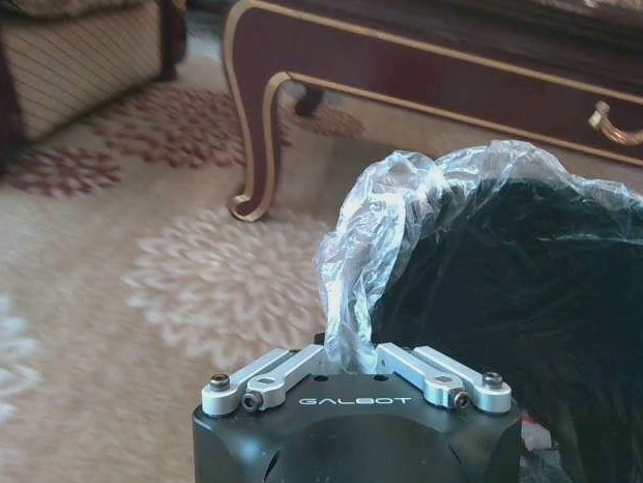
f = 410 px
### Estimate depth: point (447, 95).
about 673 millimetres

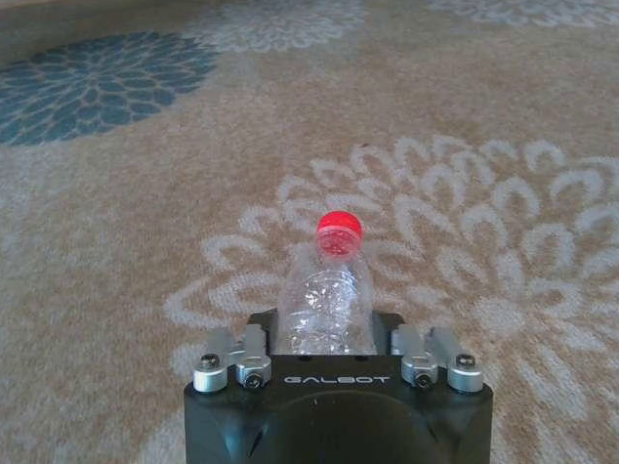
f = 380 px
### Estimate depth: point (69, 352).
about 286 millimetres

